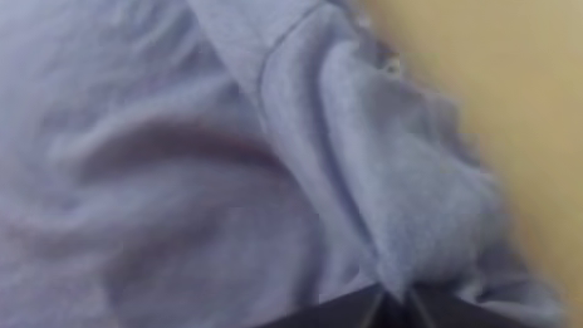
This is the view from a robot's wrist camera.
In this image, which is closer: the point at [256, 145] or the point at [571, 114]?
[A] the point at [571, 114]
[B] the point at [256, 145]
B

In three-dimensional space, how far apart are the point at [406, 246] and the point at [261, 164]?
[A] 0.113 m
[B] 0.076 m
A

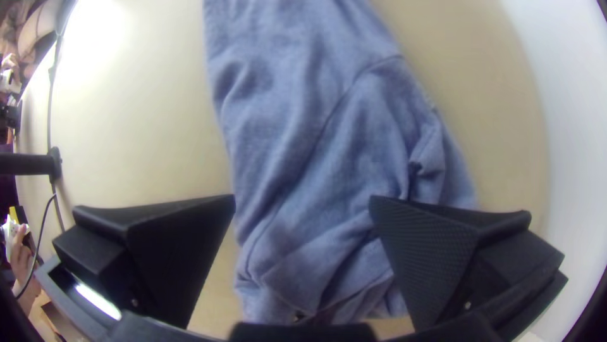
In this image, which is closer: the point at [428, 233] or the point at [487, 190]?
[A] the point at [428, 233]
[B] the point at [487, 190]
A

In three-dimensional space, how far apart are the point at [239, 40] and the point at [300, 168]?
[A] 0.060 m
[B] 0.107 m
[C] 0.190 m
B

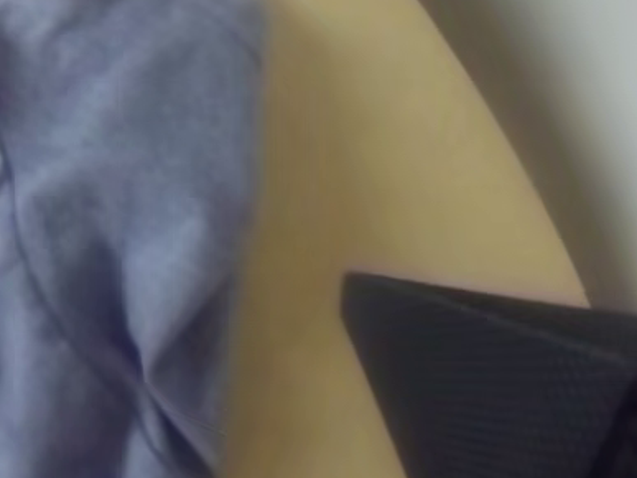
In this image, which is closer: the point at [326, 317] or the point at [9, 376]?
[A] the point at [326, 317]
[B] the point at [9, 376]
B

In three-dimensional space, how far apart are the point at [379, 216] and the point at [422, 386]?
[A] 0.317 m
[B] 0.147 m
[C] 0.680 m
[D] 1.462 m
B

